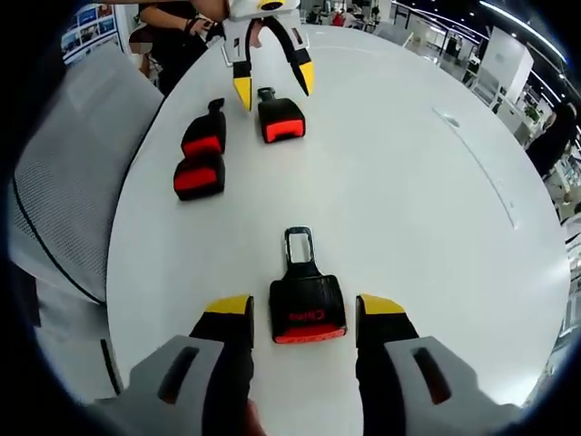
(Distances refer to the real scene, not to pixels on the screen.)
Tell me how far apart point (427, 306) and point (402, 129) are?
0.267 m

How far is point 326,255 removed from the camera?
158 mm

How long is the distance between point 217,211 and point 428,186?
9.84 inches

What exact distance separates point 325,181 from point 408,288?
0.135 meters

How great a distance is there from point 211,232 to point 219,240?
0.012 metres

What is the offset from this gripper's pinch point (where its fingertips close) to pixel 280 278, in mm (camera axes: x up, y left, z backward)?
(12, 17, -22)

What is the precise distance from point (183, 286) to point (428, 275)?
22.6 centimetres

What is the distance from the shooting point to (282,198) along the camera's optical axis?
18.5 centimetres

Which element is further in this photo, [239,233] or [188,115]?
[188,115]

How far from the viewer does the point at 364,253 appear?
0.160 m

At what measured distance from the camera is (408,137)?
251 mm

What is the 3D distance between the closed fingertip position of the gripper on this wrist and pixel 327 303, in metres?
0.018

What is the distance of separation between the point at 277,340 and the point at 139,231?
0.601 feet

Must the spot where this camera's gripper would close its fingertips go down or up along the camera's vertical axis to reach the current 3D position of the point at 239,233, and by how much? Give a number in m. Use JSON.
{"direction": "up", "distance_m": 0.046}

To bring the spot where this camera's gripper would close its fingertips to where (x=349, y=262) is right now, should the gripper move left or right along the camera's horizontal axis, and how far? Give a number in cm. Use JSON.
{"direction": "right", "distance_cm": 4.1}

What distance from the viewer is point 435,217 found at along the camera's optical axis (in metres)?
0.181

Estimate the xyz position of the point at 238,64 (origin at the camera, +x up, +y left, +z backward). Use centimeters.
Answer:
(18.7, 7.2, -17.3)

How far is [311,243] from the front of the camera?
160 millimetres

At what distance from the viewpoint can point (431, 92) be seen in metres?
0.411

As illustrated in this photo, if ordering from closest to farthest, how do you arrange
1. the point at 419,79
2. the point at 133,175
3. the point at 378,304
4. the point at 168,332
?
the point at 378,304 < the point at 168,332 < the point at 133,175 < the point at 419,79

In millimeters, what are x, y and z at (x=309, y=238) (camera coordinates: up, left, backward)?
(-19, -10, -162)

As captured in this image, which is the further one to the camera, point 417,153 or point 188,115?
point 188,115

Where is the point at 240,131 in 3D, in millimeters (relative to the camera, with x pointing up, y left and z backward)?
(116, 78, -237)

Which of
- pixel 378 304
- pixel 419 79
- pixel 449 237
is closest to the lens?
pixel 378 304

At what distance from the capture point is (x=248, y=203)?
0.596ft

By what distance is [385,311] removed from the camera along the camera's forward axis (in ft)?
0.272

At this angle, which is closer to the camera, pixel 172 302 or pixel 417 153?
pixel 172 302
